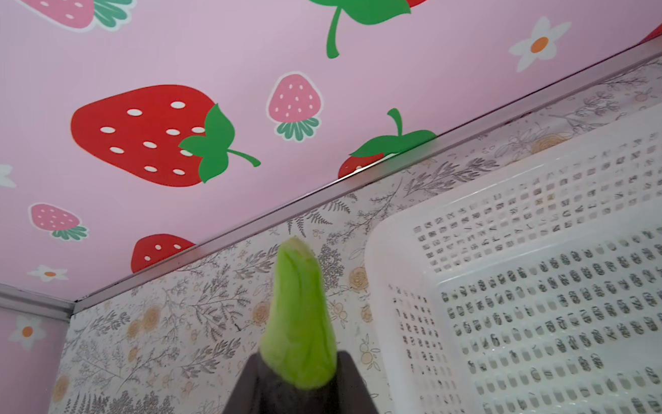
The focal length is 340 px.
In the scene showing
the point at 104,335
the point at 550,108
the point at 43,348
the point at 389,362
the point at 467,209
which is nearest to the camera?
the point at 389,362

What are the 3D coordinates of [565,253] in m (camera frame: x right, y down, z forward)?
(0.225, 0.040, 0.357)

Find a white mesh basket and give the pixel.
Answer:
(556, 304)

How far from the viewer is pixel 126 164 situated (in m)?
0.426

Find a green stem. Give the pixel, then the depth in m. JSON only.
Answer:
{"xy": [298, 320], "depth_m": 0.082}

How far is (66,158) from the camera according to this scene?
398 mm

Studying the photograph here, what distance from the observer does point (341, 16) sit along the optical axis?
0.326 m

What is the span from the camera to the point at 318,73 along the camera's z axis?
372 mm

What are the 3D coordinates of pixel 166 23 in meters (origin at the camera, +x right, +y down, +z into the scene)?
(-0.157, -0.163, 0.296)

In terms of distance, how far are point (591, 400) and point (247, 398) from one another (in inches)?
13.58

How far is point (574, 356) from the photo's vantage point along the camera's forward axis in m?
0.325

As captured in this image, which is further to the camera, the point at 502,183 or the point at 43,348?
the point at 43,348

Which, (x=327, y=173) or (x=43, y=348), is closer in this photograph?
(x=327, y=173)

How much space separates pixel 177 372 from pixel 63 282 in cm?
33.3

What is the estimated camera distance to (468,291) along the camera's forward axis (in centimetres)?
37.8

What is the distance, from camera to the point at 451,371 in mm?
348

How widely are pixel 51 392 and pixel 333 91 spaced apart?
2.485 feet

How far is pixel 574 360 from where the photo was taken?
12.76 inches

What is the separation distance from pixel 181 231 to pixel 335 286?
29.5 centimetres
